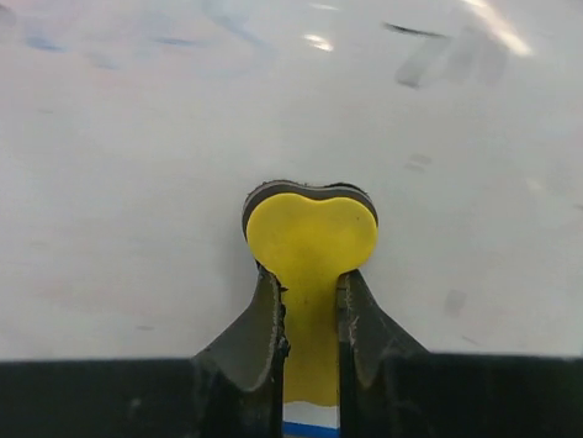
Is it the spot at (396, 43) or the spot at (35, 123) that's closer to the camera? Reply in plain English.
Answer: The spot at (396, 43) is nearer.
Is the yellow eraser at (311, 230) further back in the scene than the spot at (362, 179)?
Answer: no
Which of these two is further from the camera: the spot at (67, 15), the spot at (14, 216)? Reply in plain English.
Answer: The spot at (14, 216), by depth.
